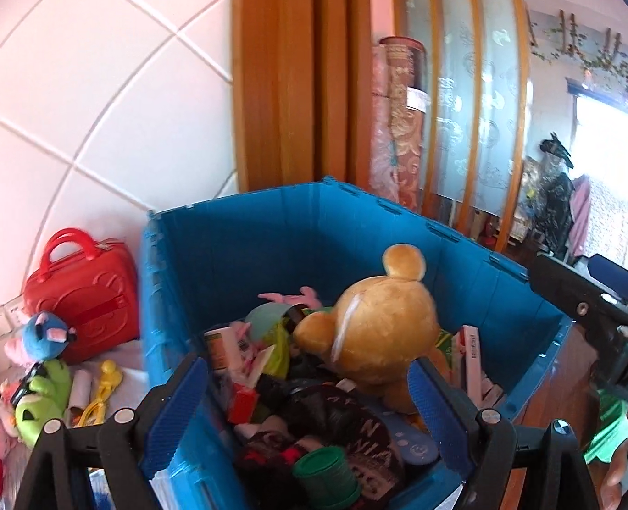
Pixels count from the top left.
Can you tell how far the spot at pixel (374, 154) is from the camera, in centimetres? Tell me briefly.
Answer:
97.2 centimetres.
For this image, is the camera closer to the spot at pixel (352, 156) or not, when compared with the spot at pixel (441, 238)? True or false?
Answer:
False
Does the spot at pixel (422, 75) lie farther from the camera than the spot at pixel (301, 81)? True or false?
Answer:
True
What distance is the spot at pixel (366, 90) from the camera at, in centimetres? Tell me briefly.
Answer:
Roughly 80.5 centimetres.
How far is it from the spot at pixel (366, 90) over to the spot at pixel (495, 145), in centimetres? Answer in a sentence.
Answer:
My estimate is 63.5 centimetres.
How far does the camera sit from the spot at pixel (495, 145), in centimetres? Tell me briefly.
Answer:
Close to 97.4 centimetres.
